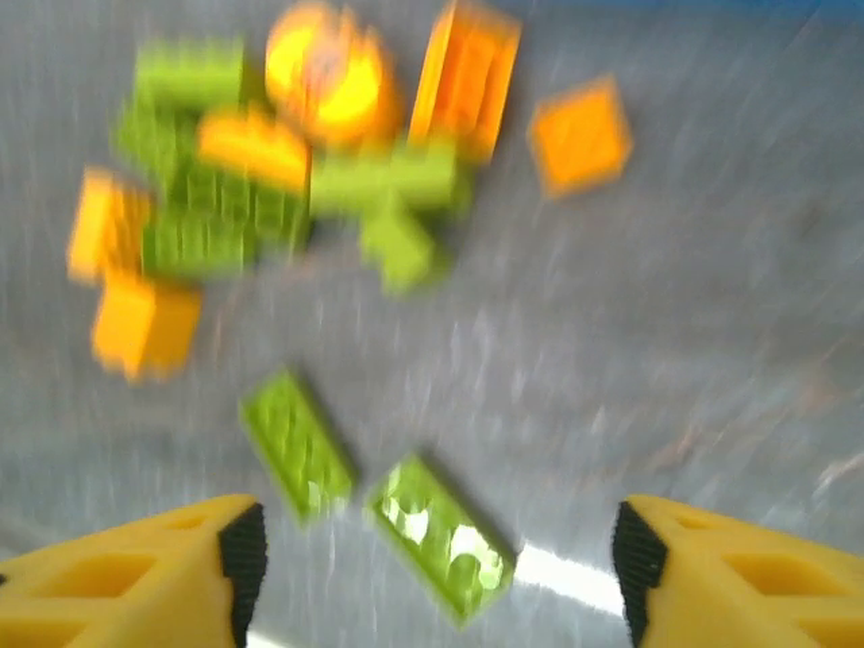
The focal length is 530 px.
With y growing downward, would a filter keeping objects whose y is greater than the y of the olive-green lego located at [184, 246] keep the green lego located at [466, 563]?
=> yes
Which side of centre, left or right, is the only one the small orange lego located at [145, 324] is absent from?
=> right
An arm moving in from the image's right side grabs the first object it reaches horizontally. Which is it, the olive-green lego located at [184, 246] or the green lego located at [466, 563]?
=> the green lego
Because of the small orange lego located at [145, 324], which side of the frame is the safe lane, left or right?
=> right
